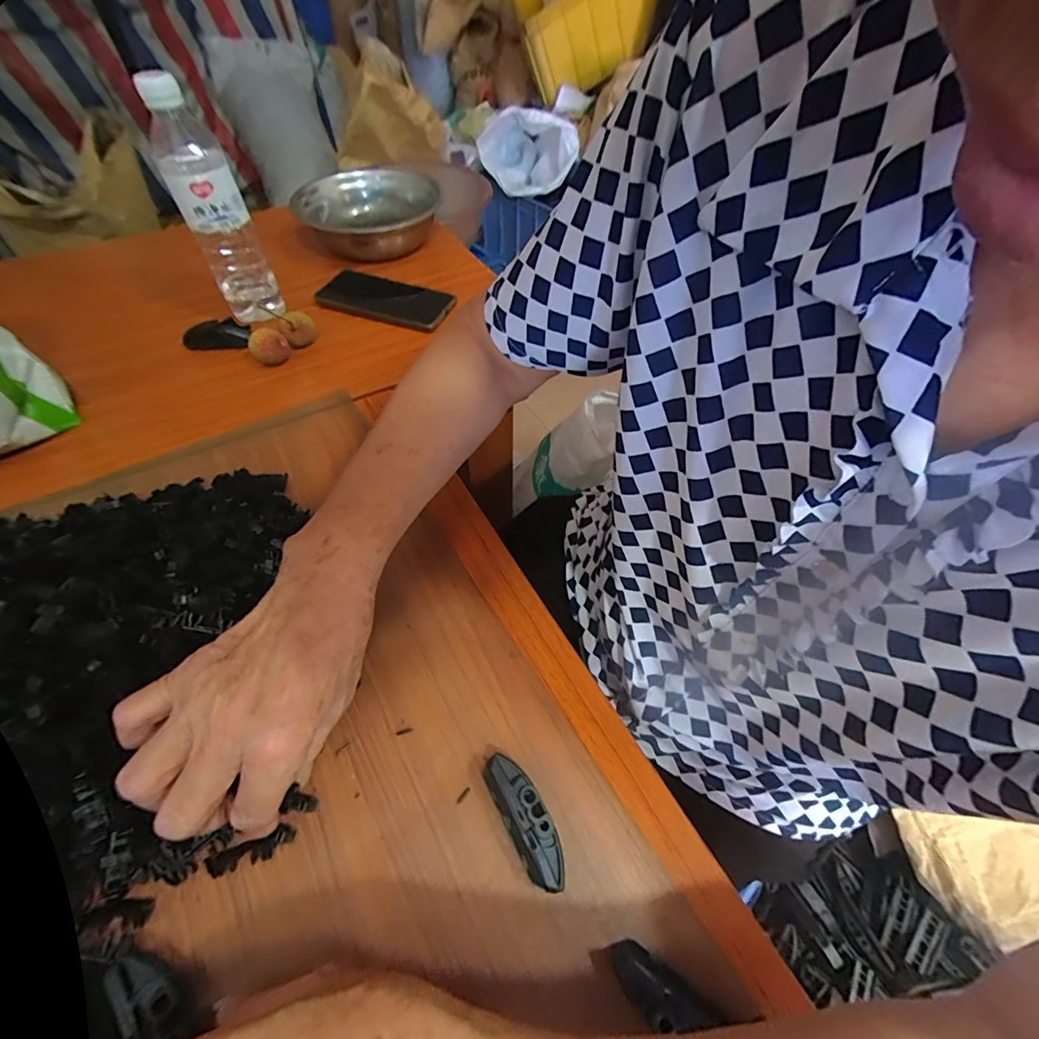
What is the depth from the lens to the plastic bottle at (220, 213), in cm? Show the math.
Edge pixels: (145, 71), (269, 319)
True span across the view ~ 28.0 cm
Span in the image = sqrt((269 - 145)**2 + (319 - 71)**2) = 277 px
Focal length ~ 460 px
Depth = focal length * true span / span in the image = 460 * 28.0 / 277 = 46.5 cm
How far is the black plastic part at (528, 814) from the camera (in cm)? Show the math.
Edge pixels: (496, 752), (561, 892)
True span across the view ~ 8.7 cm
Span in the image = sqrt((561 - 496)**2 + (892 - 752)**2) = 154 px
Depth = focal length * true span / span in the image = 460 * 8.7 / 154 = 26.0 cm
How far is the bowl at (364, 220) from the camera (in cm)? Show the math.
Edge pixels: (288, 205), (439, 205)
True span across the view ~ 21.5 cm
Span in the image = 439 - 288 = 151 px
Depth = focal length * true span / span in the image = 460 * 21.5 / 151 = 65.5 cm
